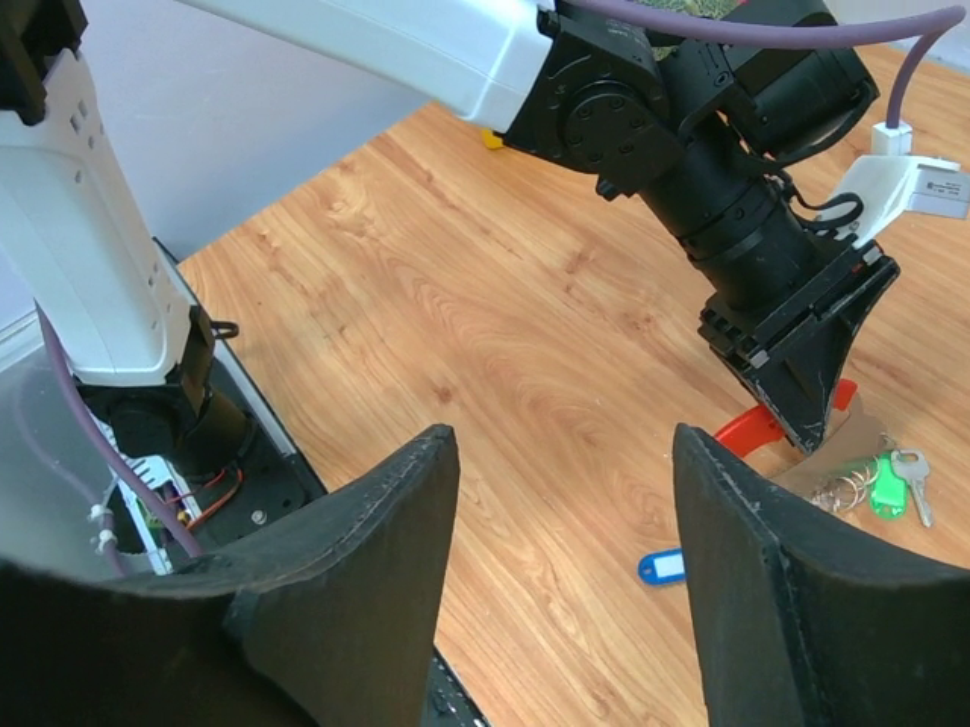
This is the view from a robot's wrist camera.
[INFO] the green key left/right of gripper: right
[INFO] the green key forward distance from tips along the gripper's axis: 12 centimetres
